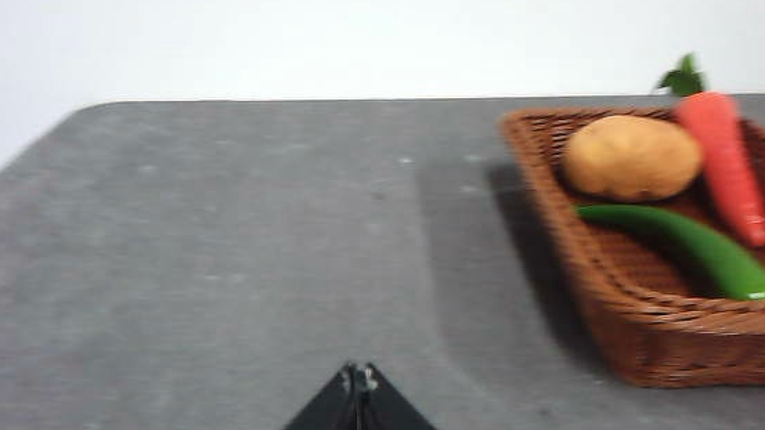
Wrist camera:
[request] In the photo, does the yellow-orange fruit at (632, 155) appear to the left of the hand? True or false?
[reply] false
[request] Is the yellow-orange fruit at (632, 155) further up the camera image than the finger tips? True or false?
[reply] True.
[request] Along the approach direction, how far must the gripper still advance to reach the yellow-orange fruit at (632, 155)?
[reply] Approx. 0.326 meters.
